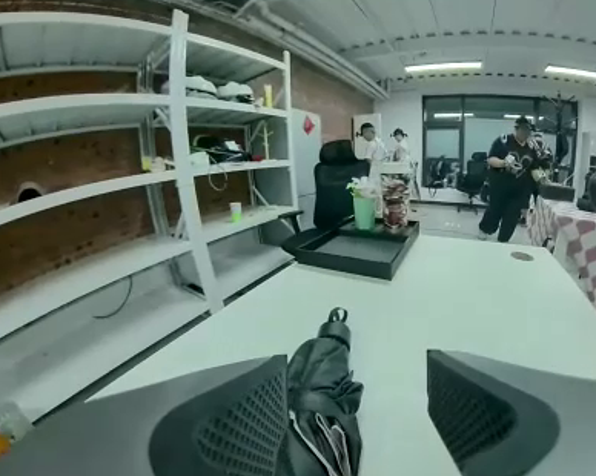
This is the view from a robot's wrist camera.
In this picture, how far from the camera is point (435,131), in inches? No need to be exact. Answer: Its depth is about 164 inches.
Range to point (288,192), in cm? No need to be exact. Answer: I'd say 217 centimetres.
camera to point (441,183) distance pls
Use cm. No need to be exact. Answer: About 436 centimetres from the camera.
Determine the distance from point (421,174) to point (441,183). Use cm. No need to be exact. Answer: Roughly 50 centimetres in a straight line.
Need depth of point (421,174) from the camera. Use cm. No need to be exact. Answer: 456 centimetres, roughly.
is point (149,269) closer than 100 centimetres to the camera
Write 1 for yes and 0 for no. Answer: 0
